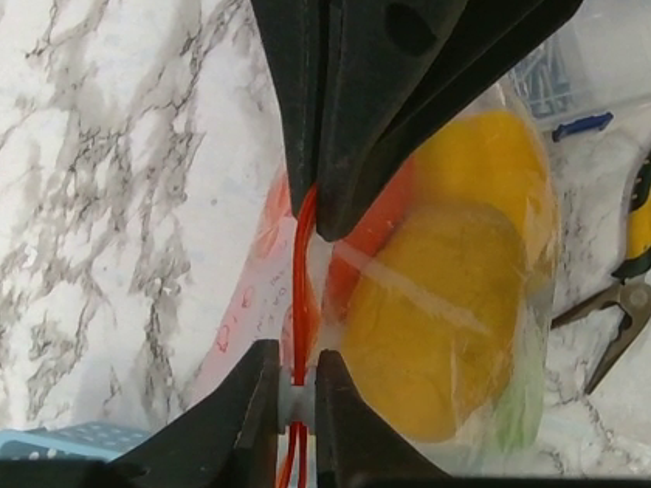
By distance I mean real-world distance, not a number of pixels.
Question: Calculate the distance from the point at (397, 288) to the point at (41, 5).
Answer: About 37.9 centimeters, straight-line.

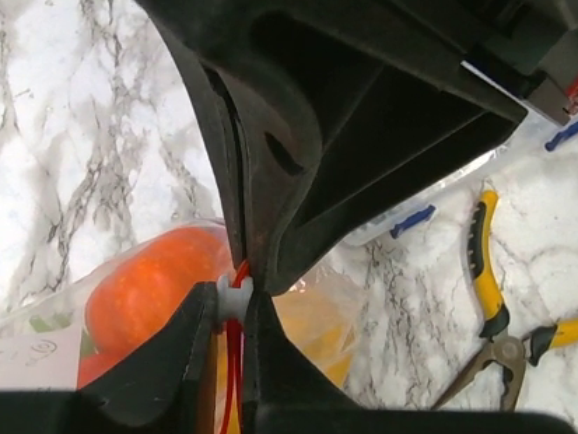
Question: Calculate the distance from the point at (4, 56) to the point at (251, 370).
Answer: About 45.5 centimeters, straight-line.

